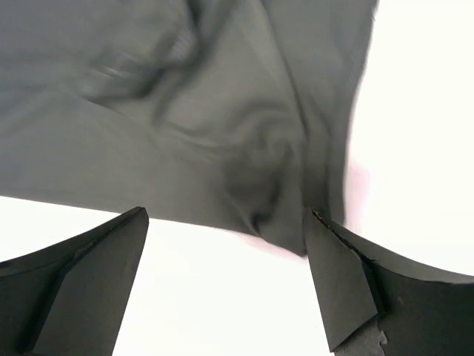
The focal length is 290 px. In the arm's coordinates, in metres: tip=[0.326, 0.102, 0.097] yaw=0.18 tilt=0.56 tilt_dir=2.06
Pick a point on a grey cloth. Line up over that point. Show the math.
Grey cloth: pixel (198, 111)
Spot straight below the gripper: (250, 165)
Error right in the picture ~ -0.041 m
Error up in the picture ~ 0.041 m
Picture right, in the arm's axes = (cos(yaw), sin(yaw)) = (cos(0.18), sin(0.18)) = (0.984, 0.179)
Picture up, in the arm's axes = (-sin(yaw), cos(yaw)) = (-0.179, 0.984)
Move = error right * picture right + error up * picture up = -0.041 * (0.984, 0.179) + 0.041 * (-0.179, 0.984) = (-0.048, 0.033) m
New position = tip + move = (0.326, 0.102) + (-0.048, 0.033) = (0.278, 0.135) m
Distance to move = sqrt((-0.048)**2 + 0.033**2) = 0.058 m
Lined up to begin with (within 0.02 m)? 0.058 >= 0.02, so no
